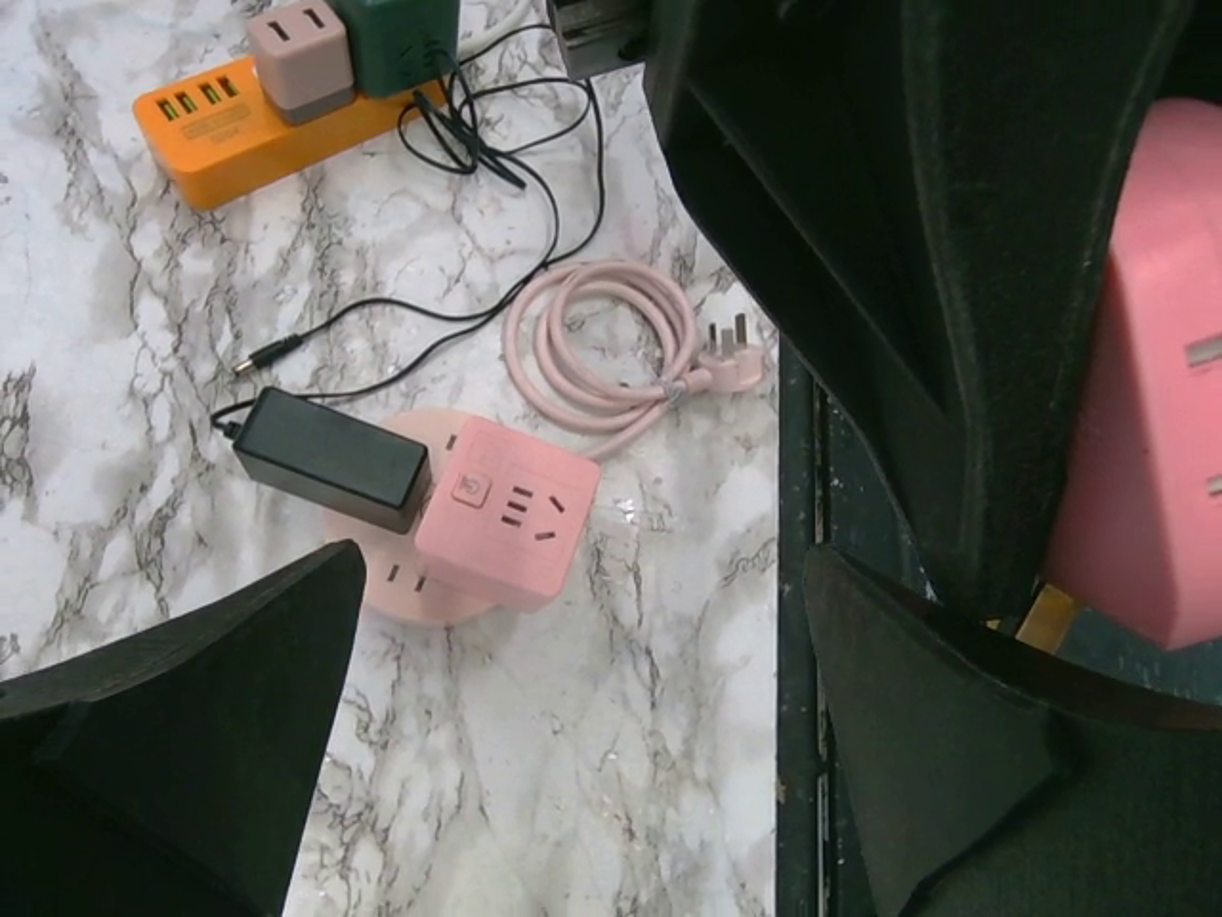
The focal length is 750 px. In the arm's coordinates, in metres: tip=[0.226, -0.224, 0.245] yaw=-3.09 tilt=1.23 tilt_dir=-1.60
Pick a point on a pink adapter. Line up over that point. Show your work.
Pink adapter: pixel (1135, 553)
Spot straight below the gripper: (501, 664)
Error right in the picture ≈ 0.041 m
Error up in the picture ≈ -0.015 m (as if seen from straight overhead; perspective puts the point's pixel above the landing spot)
Picture right, in the arm's axes = (cos(yaw), sin(yaw)) = (cos(-3.09), sin(-3.09)) = (-0.999, -0.052)
Picture up, in the arm's axes = (-sin(yaw), cos(yaw)) = (0.052, -0.999)
Move = error right × picture right + error up × picture up = 0.041 × (-0.999, -0.052) + (-0.015) × (0.052, -0.999) = (-0.042, 0.013) m
Target = tip + move = (0.226, -0.224) + (-0.042, 0.013) = (0.184, -0.211) m
Distance to move = √((-0.042)² + 0.013²) = 0.044 m
Lined up before the move (within 0.02 m)? 0.044 ≥ 0.02, so no
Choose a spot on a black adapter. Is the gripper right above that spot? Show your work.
Black adapter: pixel (298, 447)
Spot straight below the gripper: (501, 664)
Error right in the picture ≈ -0.088 m
Error up in the picture ≈ 0.075 m
Picture right, in the arm's axes = (cos(yaw), sin(yaw)) = (cos(-3.09), sin(-3.09)) = (-0.999, -0.052)
Picture up, in the arm's axes = (-sin(yaw), cos(yaw)) = (0.052, -0.999)
Move = error right × picture right + error up × picture up = -0.088 × (-0.999, -0.052) + 0.075 × (0.052, -0.999) = (0.092, -0.070) m
Target = tip + move = (0.226, -0.224) + (0.092, -0.070) = (0.318, -0.294) m
Distance to move = √(0.092² + (-0.070)²) = 0.116 m
Lined up (within 0.02 m)? 0.116 ≥ 0.02, so no
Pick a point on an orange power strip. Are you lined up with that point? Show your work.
Orange power strip: pixel (210, 125)
Spot straight below the gripper: (501, 664)
Error right in the picture ≈ -0.159 m
Error up in the picture ≈ 0.253 m
Picture right, in the arm's axes = (cos(yaw), sin(yaw)) = (cos(-3.09), sin(-3.09)) = (-0.999, -0.052)
Picture up, in the arm's axes = (-sin(yaw), cos(yaw)) = (0.052, -0.999)
Move = error right × picture right + error up × picture up = -0.159 × (-0.999, -0.052) + 0.253 × (0.052, -0.999) = (0.172, -0.244) m
Target = tip + move = (0.226, -0.224) + (0.172, -0.244) = (0.398, -0.468) m
Distance to move = √(0.172² + (-0.244)²) = 0.299 m
Lined up (within 0.02 m)? 0.299 ≥ 0.02, so no
